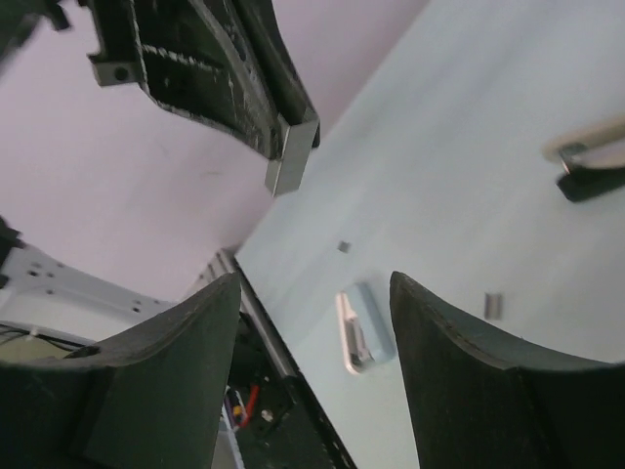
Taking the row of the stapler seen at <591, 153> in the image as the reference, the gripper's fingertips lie below it.
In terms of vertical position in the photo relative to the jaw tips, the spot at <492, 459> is further down.
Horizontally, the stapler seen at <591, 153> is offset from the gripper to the right.
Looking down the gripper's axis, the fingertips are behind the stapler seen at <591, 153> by 20cm.
